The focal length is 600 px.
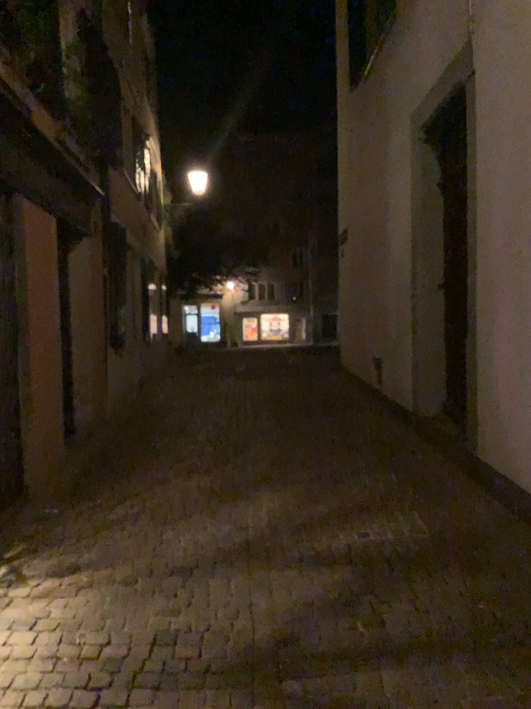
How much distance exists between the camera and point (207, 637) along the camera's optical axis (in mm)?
2498

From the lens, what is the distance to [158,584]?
9.61ft

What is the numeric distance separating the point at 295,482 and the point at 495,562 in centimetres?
171

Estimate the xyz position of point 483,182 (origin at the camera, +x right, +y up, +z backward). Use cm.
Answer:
(151, 113, -410)

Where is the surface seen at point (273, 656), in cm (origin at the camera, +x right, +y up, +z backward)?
(4, -123, -236)

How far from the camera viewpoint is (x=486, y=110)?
13.0ft

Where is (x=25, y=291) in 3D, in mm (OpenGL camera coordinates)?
(-1645, 384, -4090)

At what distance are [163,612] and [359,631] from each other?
2.87ft

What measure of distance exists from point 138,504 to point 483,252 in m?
2.97

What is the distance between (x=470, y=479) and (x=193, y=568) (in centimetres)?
220

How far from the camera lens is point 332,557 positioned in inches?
127

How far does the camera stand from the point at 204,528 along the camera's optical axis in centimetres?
363

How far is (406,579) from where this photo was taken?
2.91 m

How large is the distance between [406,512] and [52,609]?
7.05ft

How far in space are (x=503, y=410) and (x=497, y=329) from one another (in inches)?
21.4

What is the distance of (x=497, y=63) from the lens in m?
3.82

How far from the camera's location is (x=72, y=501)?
4.05 meters

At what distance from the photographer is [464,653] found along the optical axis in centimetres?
232
